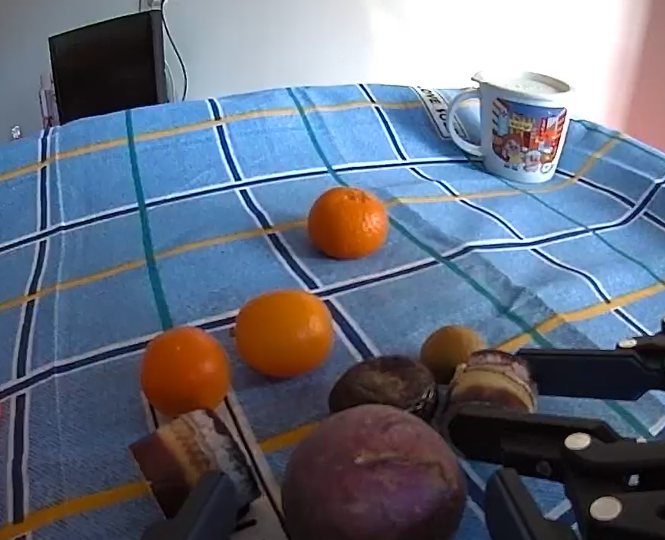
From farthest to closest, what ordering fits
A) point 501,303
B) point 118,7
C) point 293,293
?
point 118,7
point 501,303
point 293,293

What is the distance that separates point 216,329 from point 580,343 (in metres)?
0.175

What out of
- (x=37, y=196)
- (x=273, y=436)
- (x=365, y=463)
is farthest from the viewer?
(x=37, y=196)

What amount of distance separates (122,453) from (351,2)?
4.269 feet

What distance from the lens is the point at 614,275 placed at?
272mm

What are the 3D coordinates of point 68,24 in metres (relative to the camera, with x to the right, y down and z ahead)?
(-1.271, -1.258, 1.797)

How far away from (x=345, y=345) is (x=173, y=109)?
0.301m

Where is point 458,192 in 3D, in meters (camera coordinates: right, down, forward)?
(0.101, -0.065, 0.371)

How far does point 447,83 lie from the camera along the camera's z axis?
113.1 cm

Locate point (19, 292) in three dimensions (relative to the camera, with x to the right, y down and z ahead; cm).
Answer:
(-19.4, 0.5, 24.5)

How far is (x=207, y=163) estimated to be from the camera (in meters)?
0.370

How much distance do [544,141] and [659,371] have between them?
0.315 m

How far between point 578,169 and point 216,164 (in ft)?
1.131

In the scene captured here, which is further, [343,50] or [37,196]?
[343,50]

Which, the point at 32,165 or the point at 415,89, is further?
the point at 415,89

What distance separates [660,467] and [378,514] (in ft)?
0.222

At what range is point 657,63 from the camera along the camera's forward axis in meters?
0.804

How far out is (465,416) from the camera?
0.136 meters

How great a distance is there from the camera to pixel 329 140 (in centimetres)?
41.5

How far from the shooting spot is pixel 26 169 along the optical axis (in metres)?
0.328

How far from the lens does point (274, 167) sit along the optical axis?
0.382 meters

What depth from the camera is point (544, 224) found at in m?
0.336

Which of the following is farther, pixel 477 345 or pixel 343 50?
pixel 343 50
